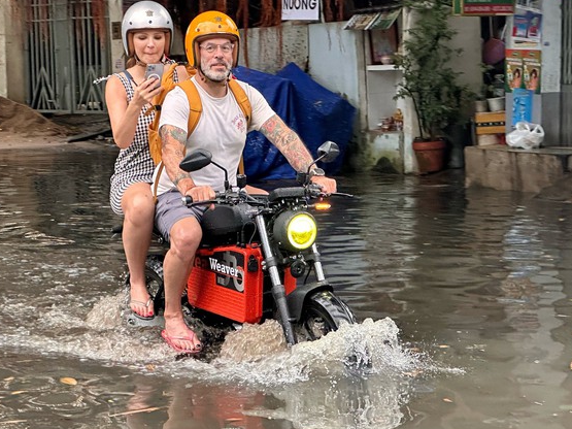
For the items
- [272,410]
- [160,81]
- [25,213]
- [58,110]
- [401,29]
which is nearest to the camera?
[272,410]

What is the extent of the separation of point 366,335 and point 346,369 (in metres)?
0.18

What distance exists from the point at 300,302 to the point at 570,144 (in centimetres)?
817

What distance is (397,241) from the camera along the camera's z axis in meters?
9.12

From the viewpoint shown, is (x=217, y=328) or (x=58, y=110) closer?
(x=217, y=328)

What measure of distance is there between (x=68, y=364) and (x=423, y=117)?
8879mm

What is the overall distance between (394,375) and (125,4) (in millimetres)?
14745

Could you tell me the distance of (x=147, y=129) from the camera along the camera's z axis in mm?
6285

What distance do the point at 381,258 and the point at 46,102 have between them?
15.3 m

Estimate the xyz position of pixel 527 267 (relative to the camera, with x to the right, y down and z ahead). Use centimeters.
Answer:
(173, 38, 786)

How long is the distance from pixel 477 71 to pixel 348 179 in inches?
93.0

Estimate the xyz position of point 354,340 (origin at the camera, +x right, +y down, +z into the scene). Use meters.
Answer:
(0.31, 0.58, 5.02)

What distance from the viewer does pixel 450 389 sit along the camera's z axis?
16.3 ft

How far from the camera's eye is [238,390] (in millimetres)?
5016

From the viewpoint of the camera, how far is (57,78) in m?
22.1

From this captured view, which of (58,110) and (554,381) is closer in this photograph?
(554,381)

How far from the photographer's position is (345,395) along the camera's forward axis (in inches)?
192

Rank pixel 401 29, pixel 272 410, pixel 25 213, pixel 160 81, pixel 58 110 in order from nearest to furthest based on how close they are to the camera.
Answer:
1. pixel 272 410
2. pixel 160 81
3. pixel 25 213
4. pixel 401 29
5. pixel 58 110

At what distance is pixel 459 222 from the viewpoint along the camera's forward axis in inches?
397

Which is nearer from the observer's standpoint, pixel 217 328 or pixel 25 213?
pixel 217 328

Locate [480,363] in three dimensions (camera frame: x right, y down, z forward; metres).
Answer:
(0.96, 0.74, 5.40)

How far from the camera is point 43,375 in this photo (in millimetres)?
5366

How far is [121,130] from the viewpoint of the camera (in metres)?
5.85
